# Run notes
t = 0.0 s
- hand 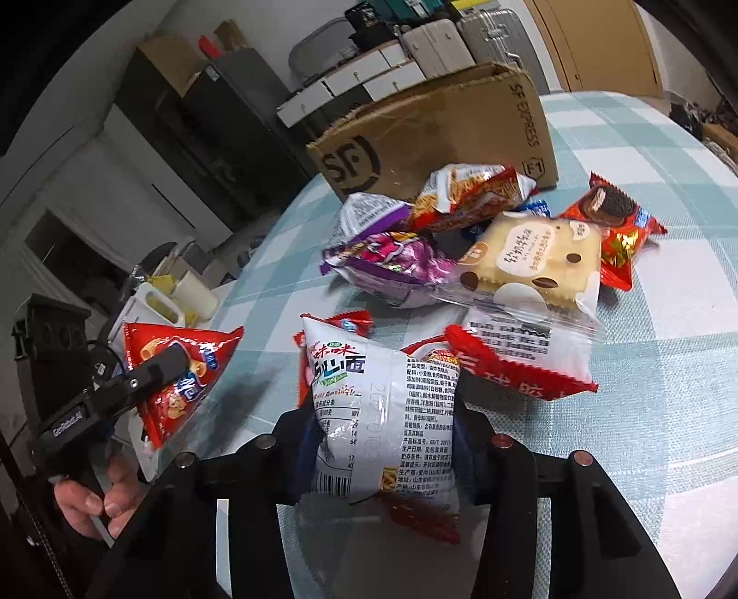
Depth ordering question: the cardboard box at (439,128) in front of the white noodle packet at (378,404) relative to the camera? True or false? False
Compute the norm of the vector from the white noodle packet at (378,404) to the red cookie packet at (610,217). 15.0 centimeters
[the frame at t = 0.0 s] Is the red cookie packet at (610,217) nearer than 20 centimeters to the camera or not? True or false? True
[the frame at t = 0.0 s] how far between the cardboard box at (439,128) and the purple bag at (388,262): 11.2 centimeters
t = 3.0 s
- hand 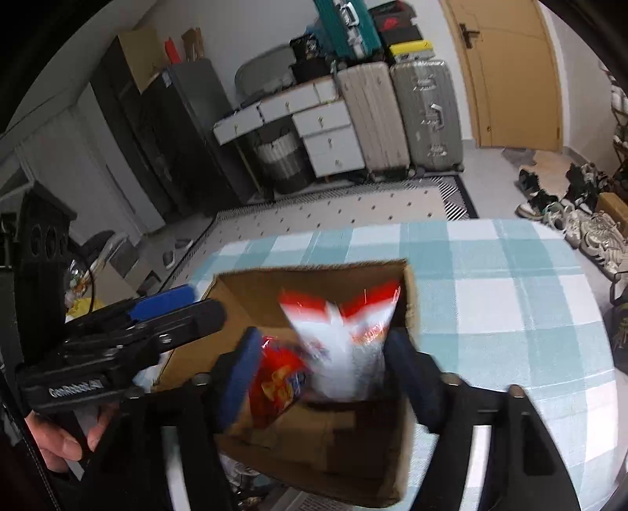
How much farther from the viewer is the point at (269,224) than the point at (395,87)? 48.9 centimeters
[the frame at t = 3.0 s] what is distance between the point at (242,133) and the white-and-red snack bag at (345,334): 169.7 centimeters
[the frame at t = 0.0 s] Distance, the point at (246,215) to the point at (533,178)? 280.7 centimeters
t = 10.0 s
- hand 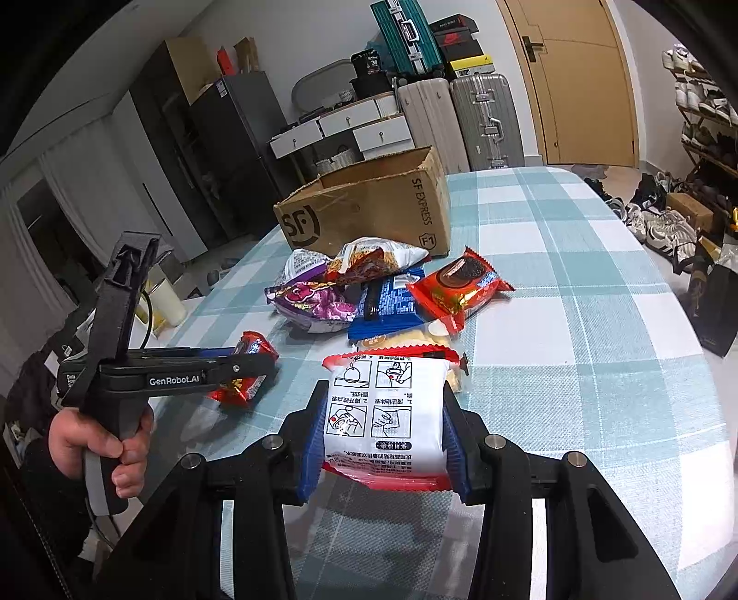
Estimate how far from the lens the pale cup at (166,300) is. 64.6 centimeters
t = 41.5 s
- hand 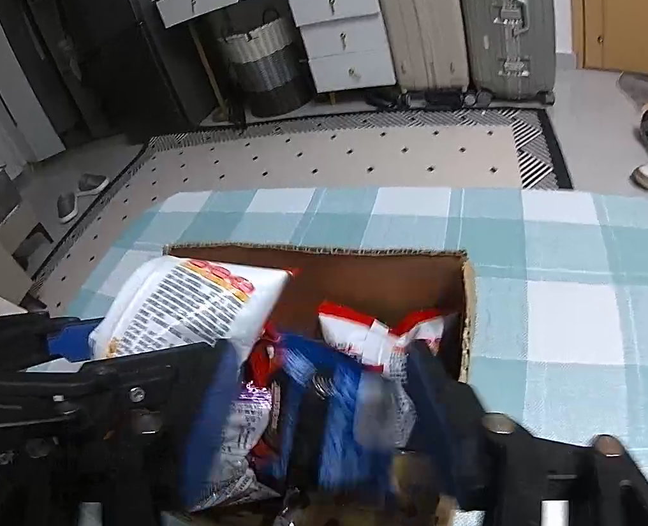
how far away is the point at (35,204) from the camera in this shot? 192.4 centimeters
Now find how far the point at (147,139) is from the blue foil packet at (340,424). 228.1 centimeters
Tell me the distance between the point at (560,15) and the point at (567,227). 178.8 centimeters
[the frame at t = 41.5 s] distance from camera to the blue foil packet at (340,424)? 15.1 centimeters
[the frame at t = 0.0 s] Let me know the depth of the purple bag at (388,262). 16.4 centimeters
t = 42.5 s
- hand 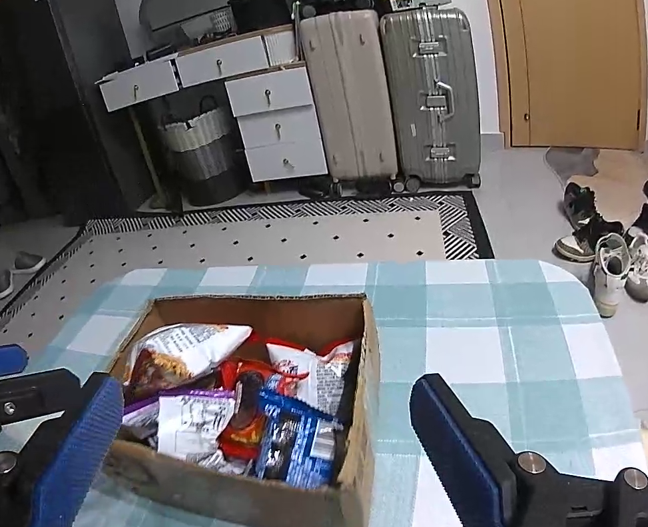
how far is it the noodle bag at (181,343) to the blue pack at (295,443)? 10.4 centimeters
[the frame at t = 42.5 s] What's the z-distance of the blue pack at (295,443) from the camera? 22.4 centimeters
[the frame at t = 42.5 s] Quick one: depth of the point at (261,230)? 159.5 centimeters
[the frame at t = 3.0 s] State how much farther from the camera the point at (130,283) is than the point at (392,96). 22.3 centimeters
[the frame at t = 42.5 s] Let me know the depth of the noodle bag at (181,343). 26.3 centimeters
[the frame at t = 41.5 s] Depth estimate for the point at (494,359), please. 24.5 centimeters
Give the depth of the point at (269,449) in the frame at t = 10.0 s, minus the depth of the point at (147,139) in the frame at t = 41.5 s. -195.7 centimeters
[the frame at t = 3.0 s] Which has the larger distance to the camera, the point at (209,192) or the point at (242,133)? The point at (209,192)
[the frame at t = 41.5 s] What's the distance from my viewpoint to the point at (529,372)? 23.0 centimeters
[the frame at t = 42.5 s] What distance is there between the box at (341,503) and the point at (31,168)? 253.7 centimeters
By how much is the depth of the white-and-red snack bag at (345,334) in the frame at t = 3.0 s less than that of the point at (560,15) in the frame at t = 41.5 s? 116.6 centimeters
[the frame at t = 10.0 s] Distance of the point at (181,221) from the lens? 233.0 centimeters
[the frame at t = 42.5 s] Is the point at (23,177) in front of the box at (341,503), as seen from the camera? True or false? False
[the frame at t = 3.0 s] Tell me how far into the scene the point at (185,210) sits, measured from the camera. 216.1 centimeters
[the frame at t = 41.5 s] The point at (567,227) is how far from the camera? 30.2 centimeters
